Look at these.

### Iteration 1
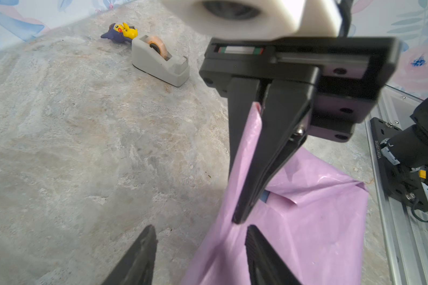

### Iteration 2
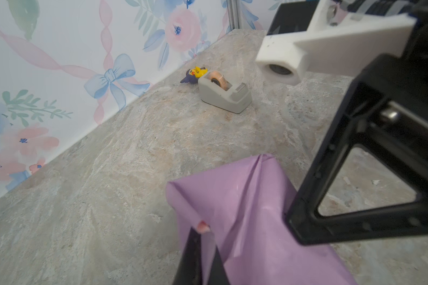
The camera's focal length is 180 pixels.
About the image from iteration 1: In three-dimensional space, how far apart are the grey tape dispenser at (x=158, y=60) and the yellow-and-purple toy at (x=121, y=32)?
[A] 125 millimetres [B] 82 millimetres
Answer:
[A]
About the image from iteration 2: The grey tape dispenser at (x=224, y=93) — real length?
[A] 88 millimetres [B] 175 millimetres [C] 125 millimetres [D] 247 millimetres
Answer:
[C]
